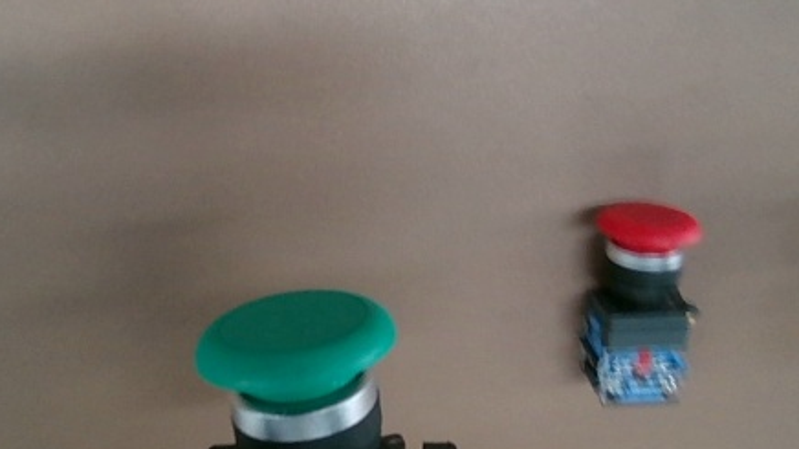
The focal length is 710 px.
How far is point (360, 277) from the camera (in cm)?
28.9
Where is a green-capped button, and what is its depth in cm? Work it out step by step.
Position in the image: (294, 347)
Opposite edges: (198, 346), (393, 346)
Apparent span = 393 - 198 = 195 px
True span ≈ 3.6 cm
Distance = focal length × true span / apparent span = 710 × 3.6 / 195 = 13.1 cm
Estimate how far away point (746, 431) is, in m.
0.320
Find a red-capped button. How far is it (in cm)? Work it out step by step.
Position in the image: (644, 228)
Opposite edges: (598, 228), (700, 228)
Apparent span = 700 - 598 = 102 px
True span ≈ 3.7 cm
Distance = focal length × true span / apparent span = 710 × 3.7 / 102 = 25.8 cm
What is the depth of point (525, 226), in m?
0.286
